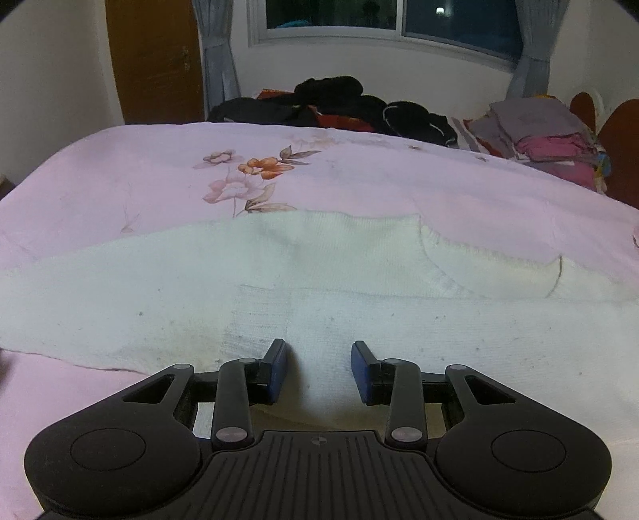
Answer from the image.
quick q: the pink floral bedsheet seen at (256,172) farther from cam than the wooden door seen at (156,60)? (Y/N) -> N
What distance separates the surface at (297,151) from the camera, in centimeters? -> 33.1
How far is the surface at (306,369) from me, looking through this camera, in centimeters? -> 15.1
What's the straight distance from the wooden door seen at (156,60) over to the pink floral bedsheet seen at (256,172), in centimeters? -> 211.0
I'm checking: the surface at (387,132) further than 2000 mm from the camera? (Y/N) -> N
